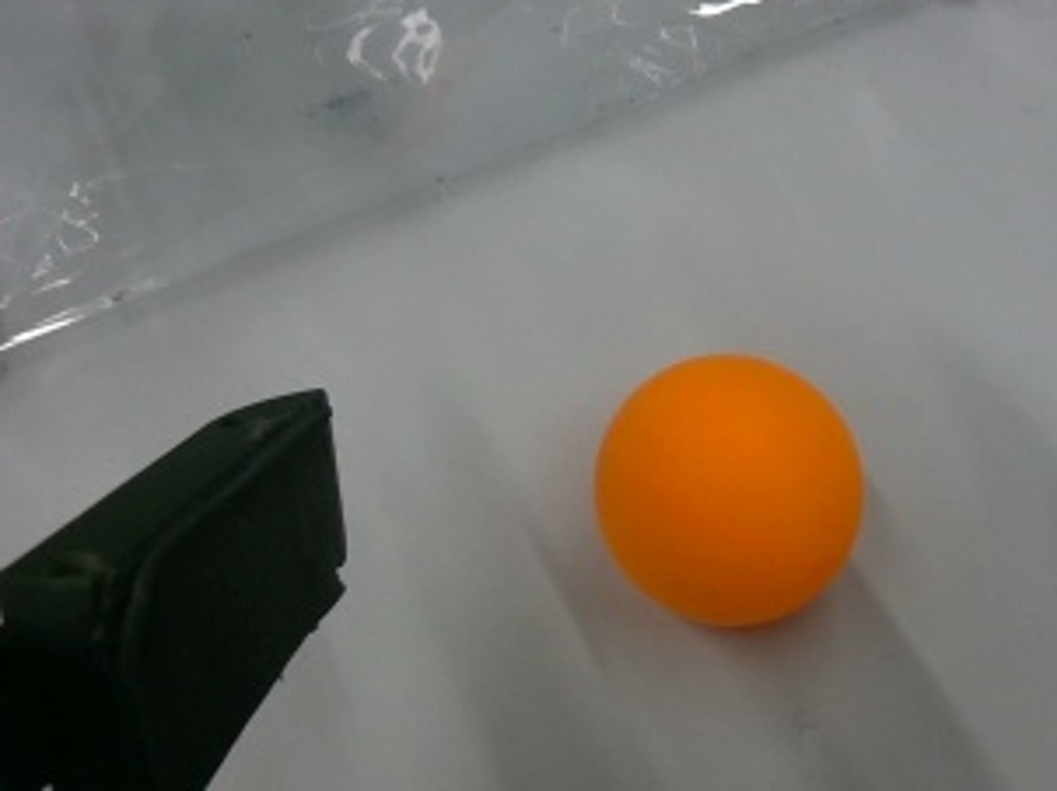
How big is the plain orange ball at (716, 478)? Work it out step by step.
Real span ≈ 3.8 cm
Opposite edges: (631, 393), (824, 586)
Apparent span = √((824 − 631)² + (586 − 393)²) = 273 px
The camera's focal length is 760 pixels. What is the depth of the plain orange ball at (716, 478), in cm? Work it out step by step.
Distance from the camera = focal length × real span / apparent span = 760 × 3.8 / 273 = 10.6 cm
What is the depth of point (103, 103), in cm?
17.0
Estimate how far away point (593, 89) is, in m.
0.18
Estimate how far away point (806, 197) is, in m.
0.17
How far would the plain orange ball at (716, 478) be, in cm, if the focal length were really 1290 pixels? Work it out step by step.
Distance from the camera = focal length × real span / apparent span = 1290 × 3.8 / 273 = 18.0 cm
